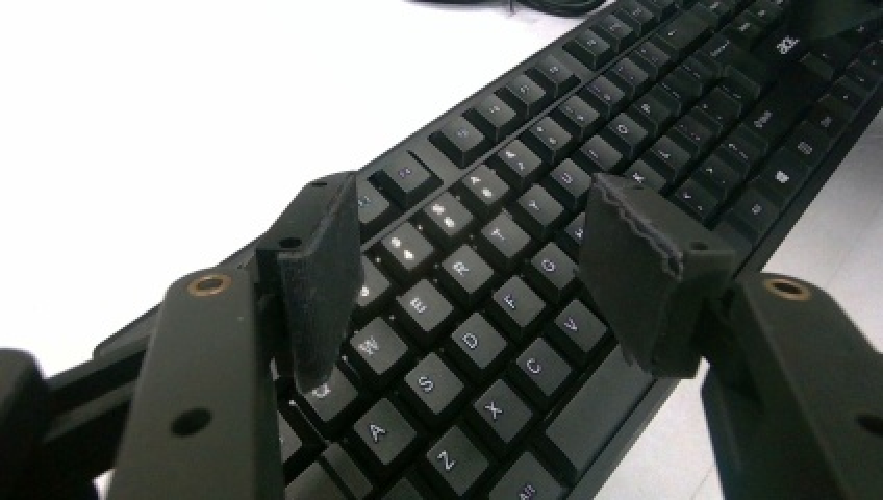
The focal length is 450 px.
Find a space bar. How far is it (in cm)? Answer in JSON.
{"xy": [577, 434], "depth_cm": 13.1}
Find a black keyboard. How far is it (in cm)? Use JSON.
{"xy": [486, 401], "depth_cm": 13.1}
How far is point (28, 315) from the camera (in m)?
0.143
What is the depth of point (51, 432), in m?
0.060
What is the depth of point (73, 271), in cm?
15.1
